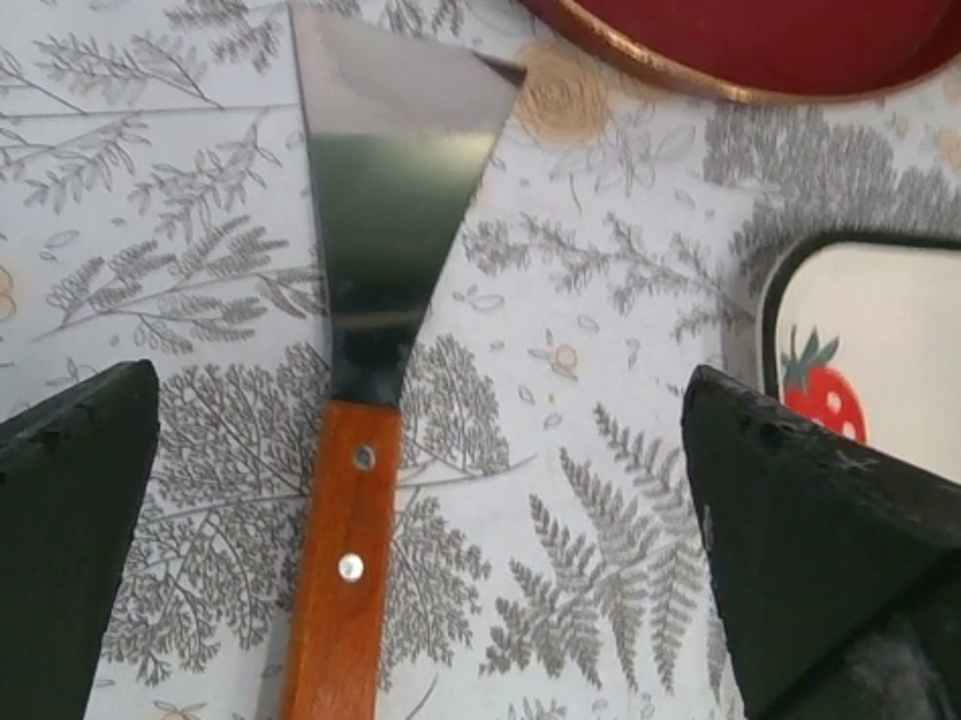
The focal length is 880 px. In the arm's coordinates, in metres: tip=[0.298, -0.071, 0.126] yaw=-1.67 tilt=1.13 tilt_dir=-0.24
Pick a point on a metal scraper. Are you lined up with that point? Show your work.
Metal scraper: pixel (404, 98)
Where the gripper would land if it went straight down: (299, 425)
Gap right in the image ≈ 0.030 m
Gap up in the image ≈ 0.108 m
Image right, in the arm's axes = (cos(yaw), sin(yaw)) = (cos(-1.67), sin(-1.67)) = (-0.099, -0.995)
Image up, in the arm's axes = (-sin(yaw), cos(yaw)) = (0.995, -0.099)
Move = gap right × image right + gap up × image up = 0.030 × (-0.099, -0.995) + 0.108 × (0.995, -0.099) = (0.104, -0.041) m
New position = tip + move = (0.298, -0.071) + (0.104, -0.041) = (0.402, -0.112) m
Distance to move = √(0.104² + (-0.041)²) = 0.112 m
Lined up (within 0.02 m)? 0.112 ≥ 0.02, so no
